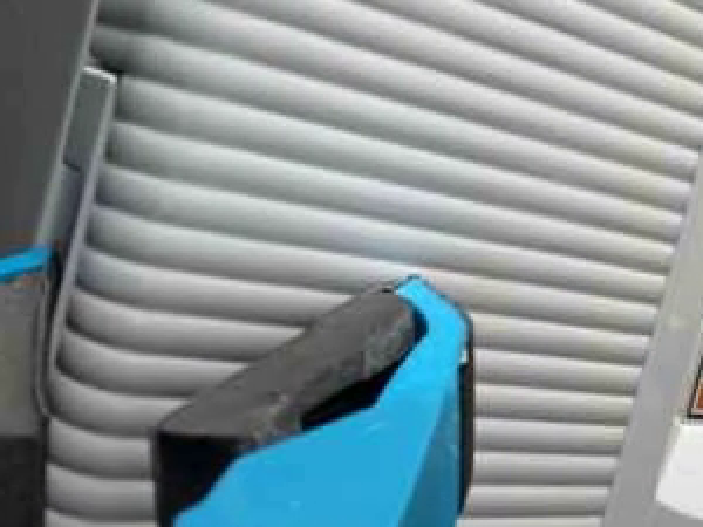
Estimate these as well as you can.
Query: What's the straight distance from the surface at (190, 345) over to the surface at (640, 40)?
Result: approx. 10.8 centimetres
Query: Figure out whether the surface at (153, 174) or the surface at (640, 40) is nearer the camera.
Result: the surface at (153, 174)
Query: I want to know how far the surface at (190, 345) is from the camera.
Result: approx. 18.4 centimetres
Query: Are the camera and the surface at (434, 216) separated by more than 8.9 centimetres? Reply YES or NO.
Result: YES
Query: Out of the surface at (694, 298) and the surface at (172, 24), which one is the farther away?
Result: the surface at (694, 298)
